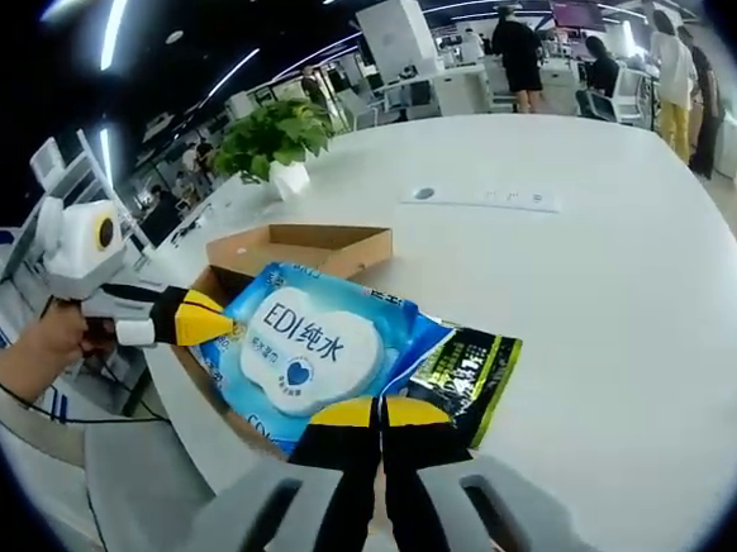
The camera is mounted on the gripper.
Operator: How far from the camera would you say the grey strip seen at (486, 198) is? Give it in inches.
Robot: 16.3 in
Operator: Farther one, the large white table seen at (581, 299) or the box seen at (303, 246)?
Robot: the box
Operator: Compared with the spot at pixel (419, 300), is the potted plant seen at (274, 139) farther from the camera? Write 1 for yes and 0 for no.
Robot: 1
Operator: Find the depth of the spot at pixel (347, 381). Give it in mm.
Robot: 129 mm
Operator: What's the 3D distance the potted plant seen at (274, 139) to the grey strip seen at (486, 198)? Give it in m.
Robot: 0.542 m
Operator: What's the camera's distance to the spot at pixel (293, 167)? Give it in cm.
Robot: 72.1 cm
